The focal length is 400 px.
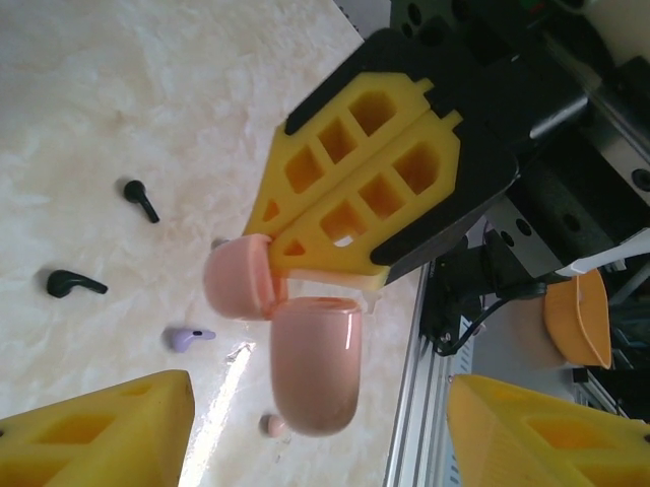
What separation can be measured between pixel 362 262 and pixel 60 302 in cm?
21.1

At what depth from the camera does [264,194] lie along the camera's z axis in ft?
0.36

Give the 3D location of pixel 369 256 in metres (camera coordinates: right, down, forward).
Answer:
(0.013, 0.002, 0.098)

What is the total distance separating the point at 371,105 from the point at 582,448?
0.279 feet

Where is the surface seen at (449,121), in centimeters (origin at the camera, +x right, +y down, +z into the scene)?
(3.1, -2.9, 9.3)

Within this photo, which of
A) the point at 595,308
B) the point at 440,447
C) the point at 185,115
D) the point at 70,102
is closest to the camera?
the point at 70,102

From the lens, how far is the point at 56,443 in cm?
6.6

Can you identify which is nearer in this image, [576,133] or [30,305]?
[576,133]

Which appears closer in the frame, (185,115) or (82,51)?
(82,51)

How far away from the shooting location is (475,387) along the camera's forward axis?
3.21 inches

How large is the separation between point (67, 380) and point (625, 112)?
0.27 m

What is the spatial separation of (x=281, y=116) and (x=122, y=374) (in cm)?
28.0

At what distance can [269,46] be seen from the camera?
423mm

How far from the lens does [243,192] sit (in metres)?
0.35

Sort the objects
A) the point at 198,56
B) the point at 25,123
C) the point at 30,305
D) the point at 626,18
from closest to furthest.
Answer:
the point at 626,18 → the point at 30,305 → the point at 25,123 → the point at 198,56

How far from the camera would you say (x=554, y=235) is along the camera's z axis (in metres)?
0.12

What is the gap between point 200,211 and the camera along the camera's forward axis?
312 millimetres

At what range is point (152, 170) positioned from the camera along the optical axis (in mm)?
294

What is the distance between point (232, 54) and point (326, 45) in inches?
6.53

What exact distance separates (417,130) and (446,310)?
0.44 meters

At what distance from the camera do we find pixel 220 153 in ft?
1.12

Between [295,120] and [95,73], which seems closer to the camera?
[295,120]

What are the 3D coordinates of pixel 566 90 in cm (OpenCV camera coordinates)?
(5.4, -3.4, 8.6)
